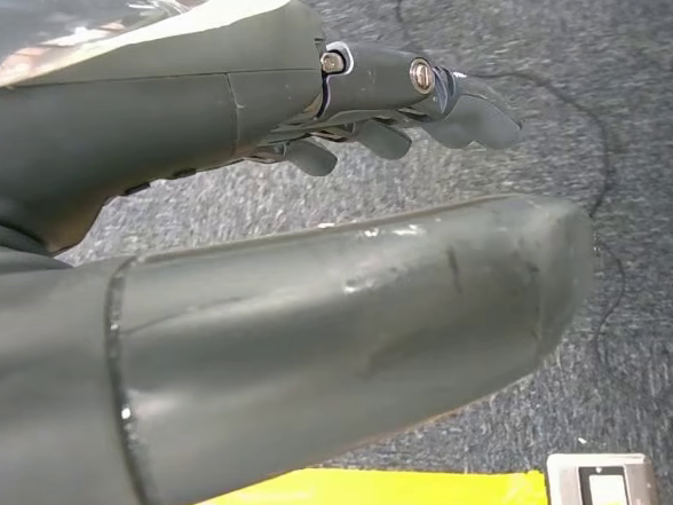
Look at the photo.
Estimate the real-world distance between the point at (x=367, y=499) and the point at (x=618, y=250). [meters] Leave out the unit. 0.475
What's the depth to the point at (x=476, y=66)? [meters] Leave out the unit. 0.801
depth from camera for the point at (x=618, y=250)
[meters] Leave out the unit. 0.629
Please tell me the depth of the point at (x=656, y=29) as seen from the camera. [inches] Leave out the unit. 27.9
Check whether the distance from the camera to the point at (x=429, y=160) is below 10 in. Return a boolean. False
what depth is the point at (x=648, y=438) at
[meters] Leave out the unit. 0.550
